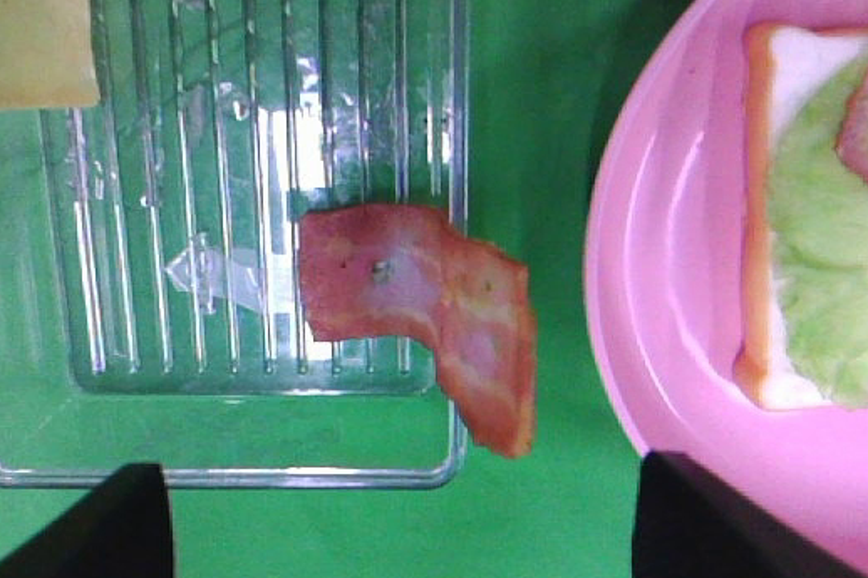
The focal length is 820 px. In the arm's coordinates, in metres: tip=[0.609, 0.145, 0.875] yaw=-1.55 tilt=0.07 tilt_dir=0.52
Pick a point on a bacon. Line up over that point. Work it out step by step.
Bacon: pixel (387, 268)
Going straight down, the gripper lands at: (404, 268)
Error right in the picture ≈ -0.005 m
Error up in the picture ≈ 0.000 m
Picture right, in the arm's axes = (cos(yaw), sin(yaw)) = (cos(-1.55), sin(-1.55)) = (0.021, -1.000)
Picture up, in the arm's axes = (-sin(yaw), cos(yaw)) = (1.000, 0.021)
Move = error right · picture right + error up · picture up = -0.005 · (0.021, -1.000) + 0.000 · (1.000, 0.021) = (0.000, 0.005) m
Goal = tip + move = (0.609, 0.145) + (0.000, 0.005) = (0.609, 0.150) m
Distance to move = √(0.000² + 0.005²) = 0.005 m
Already lined up (within 0.02 m)? 0.005 < 0.02, so yes
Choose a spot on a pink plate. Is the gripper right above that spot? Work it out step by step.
Pink plate: pixel (848, 478)
Going straight down, the gripper lands at: (404, 268)
Error right in the picture ≈ 0.141 m
Error up in the picture ≈ -0.062 m
Picture right, in the arm's axes = (cos(yaw), sin(yaw)) = (cos(-1.55), sin(-1.55)) = (0.021, -1.000)
Picture up, in the arm's axes = (-sin(yaw), cos(yaw)) = (1.000, 0.021)
Move = error right · picture right + error up · picture up = 0.141 · (0.021, -1.000) + (-0.062) · (1.000, 0.021) = (-0.059, -0.142) m
Goal = tip + move = (0.609, 0.145) + (-0.059, -0.142) = (0.550, 0.003) m
Distance to move = √((-0.059)² + (-0.142)²) = 0.154 m
Lined up (within 0.02 m)? 0.154 ≥ 0.02, so no
